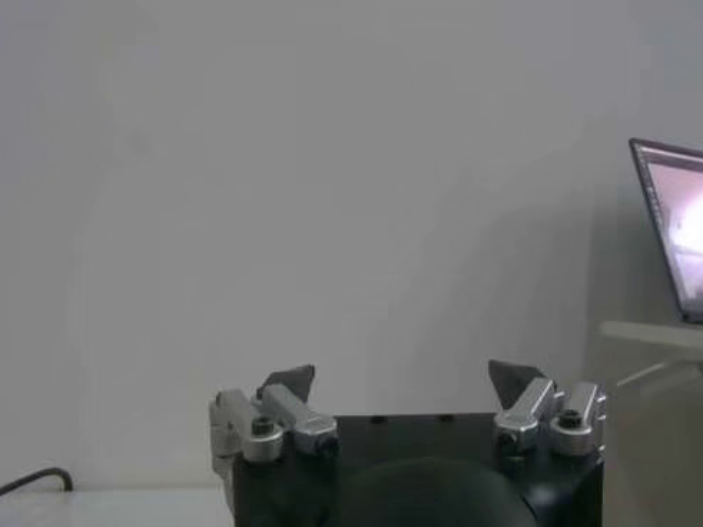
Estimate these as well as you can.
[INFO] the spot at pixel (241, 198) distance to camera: 57.2 cm
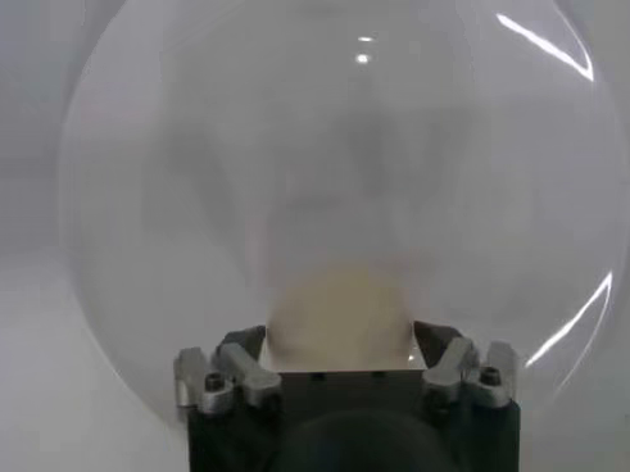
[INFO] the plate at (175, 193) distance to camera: 24.0 cm
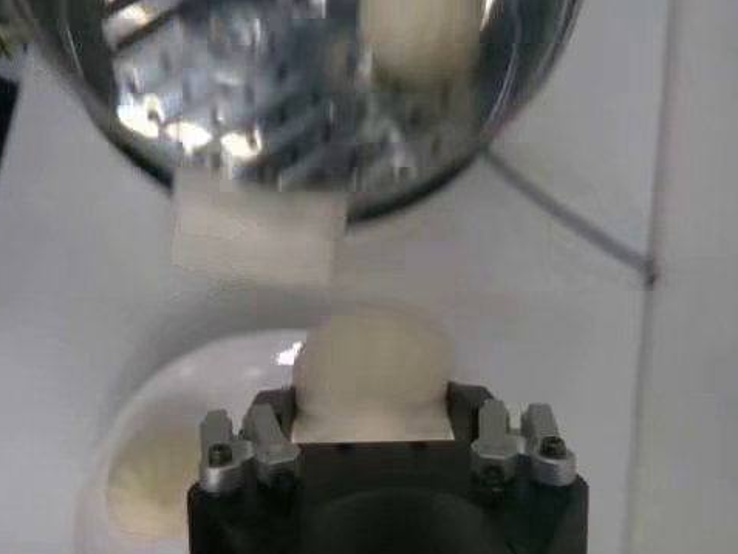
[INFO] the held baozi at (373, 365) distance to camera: 22.6 cm
